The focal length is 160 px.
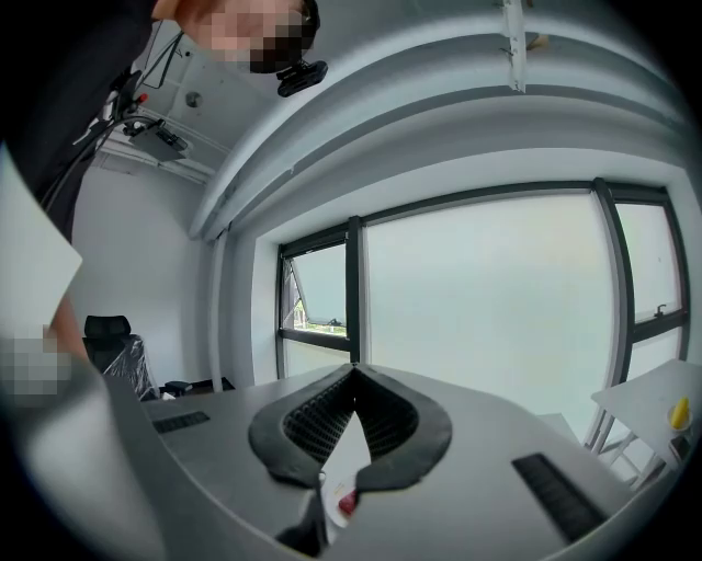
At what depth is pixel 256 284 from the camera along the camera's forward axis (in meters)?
1.35

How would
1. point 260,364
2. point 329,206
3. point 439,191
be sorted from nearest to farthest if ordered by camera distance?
point 439,191 → point 329,206 → point 260,364

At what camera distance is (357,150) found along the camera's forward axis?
796 mm

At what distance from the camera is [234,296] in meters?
1.60

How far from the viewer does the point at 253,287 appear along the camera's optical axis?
52.54 inches

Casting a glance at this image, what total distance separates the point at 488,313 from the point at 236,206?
185.0 centimetres

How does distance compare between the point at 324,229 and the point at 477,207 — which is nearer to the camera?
the point at 477,207

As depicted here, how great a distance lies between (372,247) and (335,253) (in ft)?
1.13

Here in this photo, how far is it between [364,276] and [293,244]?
827 millimetres

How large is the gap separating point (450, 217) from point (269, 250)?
151.6 cm

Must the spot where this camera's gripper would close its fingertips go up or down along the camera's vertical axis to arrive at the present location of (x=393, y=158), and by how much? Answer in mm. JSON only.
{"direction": "up", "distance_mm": 647}

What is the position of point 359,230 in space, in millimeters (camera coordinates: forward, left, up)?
(1102, -38, 330)

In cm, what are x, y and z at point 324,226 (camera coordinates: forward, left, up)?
(124.9, 22.9, 41.2)

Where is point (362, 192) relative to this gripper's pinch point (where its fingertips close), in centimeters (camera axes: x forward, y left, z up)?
(72.4, -5.5, 51.9)

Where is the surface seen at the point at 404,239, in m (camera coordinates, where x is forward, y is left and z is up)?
(0.995, -0.314, 0.248)

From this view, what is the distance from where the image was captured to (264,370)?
1.32 m

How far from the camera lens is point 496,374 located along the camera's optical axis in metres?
0.63

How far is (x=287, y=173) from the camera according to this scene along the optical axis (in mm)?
982

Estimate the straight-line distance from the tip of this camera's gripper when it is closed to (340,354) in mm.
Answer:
1173

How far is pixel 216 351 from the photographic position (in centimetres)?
145.1

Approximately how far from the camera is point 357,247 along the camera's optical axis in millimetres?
1077

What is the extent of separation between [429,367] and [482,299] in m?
0.47

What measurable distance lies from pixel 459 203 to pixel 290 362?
1.87 m

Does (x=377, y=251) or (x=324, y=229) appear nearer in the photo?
(x=377, y=251)

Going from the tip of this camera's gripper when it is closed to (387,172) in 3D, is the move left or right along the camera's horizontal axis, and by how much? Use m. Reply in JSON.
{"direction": "right", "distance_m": 0.171}

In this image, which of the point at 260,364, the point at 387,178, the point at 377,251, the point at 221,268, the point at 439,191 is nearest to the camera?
the point at 387,178

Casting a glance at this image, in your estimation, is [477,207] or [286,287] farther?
[286,287]
